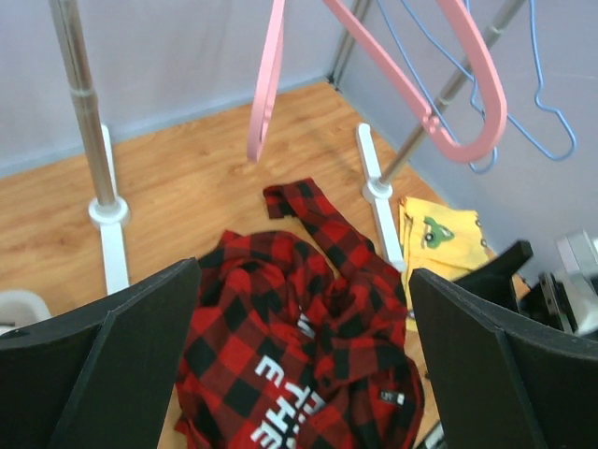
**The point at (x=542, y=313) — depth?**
14 inches

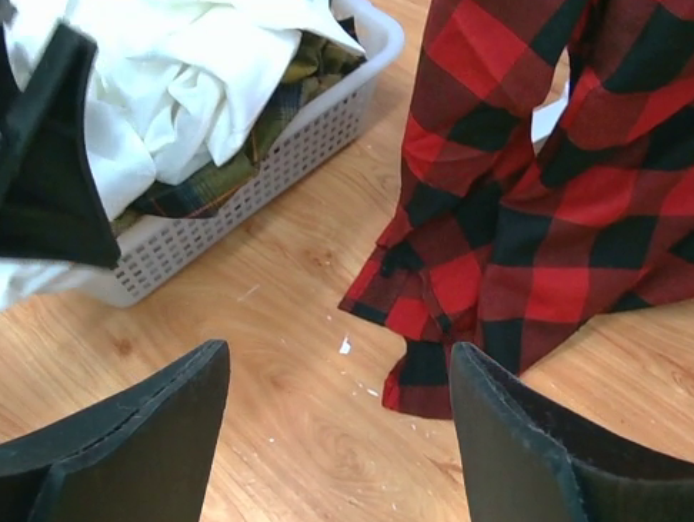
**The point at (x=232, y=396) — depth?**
16 inches

